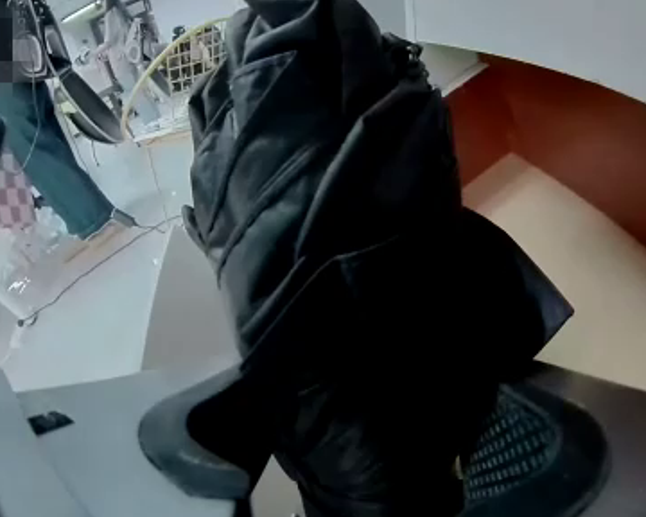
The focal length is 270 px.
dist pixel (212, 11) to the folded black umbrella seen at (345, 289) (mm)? approximately 6179 mm
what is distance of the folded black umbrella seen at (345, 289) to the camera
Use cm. approximately 7.3 cm
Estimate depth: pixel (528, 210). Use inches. approximately 7.4 in
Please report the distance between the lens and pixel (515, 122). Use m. approximately 0.180 m
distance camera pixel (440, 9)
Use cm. approximately 10.6 cm
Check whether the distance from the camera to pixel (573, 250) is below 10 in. yes
